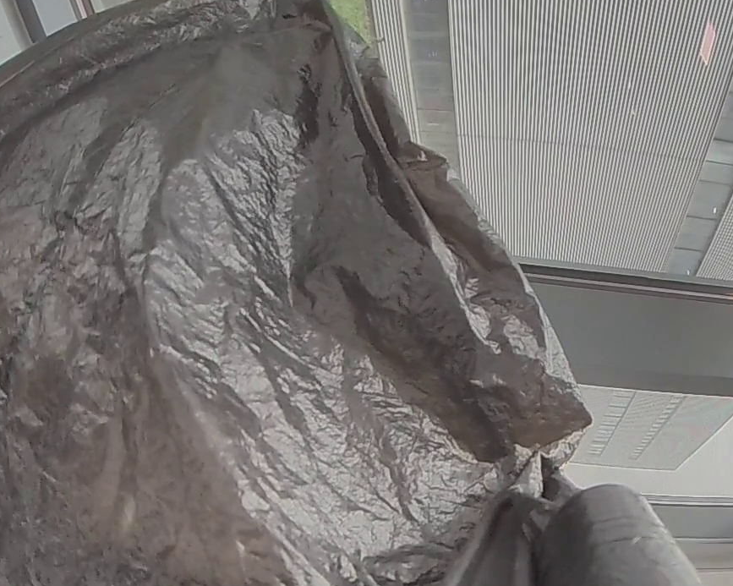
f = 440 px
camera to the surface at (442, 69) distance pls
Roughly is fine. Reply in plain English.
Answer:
474 millimetres, roughly.
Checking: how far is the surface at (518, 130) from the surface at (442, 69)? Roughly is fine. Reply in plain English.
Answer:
Straight line: 121 millimetres.
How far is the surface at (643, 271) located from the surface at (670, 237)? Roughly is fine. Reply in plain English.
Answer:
That's roughly 74 millimetres.
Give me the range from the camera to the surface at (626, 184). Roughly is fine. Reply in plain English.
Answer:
The depth is 498 millimetres.
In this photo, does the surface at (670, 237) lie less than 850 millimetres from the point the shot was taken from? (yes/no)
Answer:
yes
